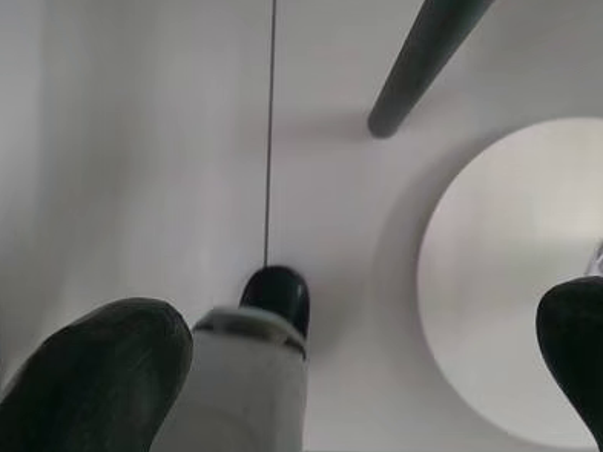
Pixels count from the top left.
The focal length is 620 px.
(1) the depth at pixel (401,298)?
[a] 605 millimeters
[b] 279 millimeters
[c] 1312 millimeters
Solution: a
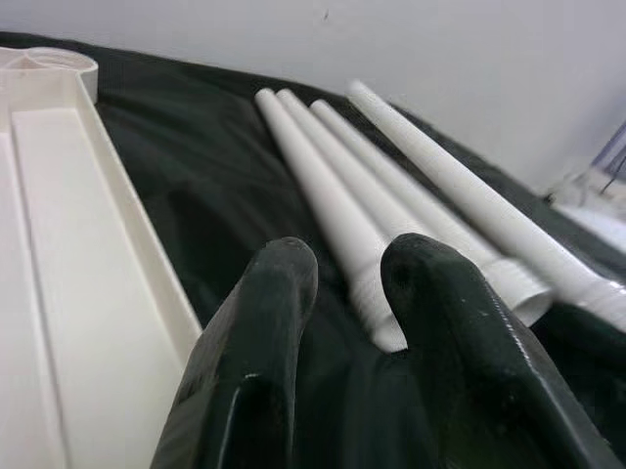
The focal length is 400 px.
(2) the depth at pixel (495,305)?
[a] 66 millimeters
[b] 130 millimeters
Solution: a
